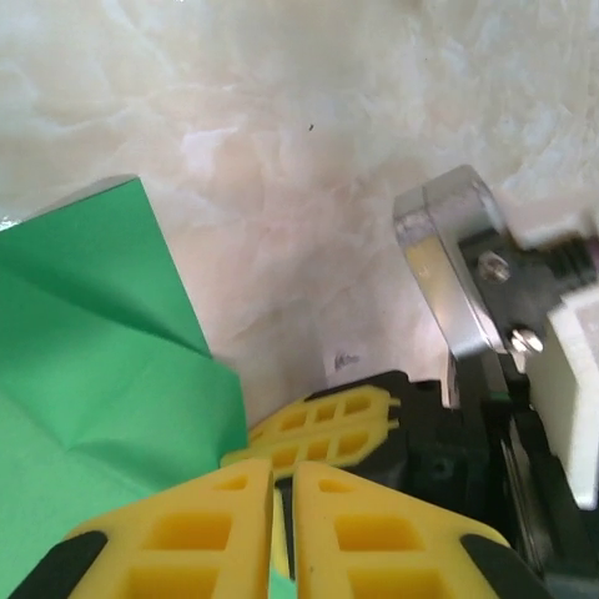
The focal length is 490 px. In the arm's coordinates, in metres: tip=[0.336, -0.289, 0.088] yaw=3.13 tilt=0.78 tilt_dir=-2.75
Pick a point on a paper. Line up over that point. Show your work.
Paper: pixel (59, 393)
Spot straight below the gripper: (121, 386)
Gap right in the picture: about -0.018 m
Gap up in the picture: about 0.002 m
Picture right, in the arm's axes = (cos(yaw), sin(yaw)) = (cos(3.13), sin(3.13)) = (-1.000, 0.012)
Picture up, in the arm's axes = (-sin(yaw), cos(yaw)) = (-0.012, -1.000)
Move = gap right * picture right + gap up * picture up = -0.018 * (-1.000, 0.012) + 0.002 * (-0.012, -1.000) = (0.018, -0.002) m
New position = tip + move = (0.336, -0.289) + (0.018, -0.002) = (0.354, -0.291) m
Length of the move = sqrt(0.018^2 + (-0.002)^2) = 0.018 m
Lined up to begin with (within 0.02 m)? 0.018 < 0.02, so yes
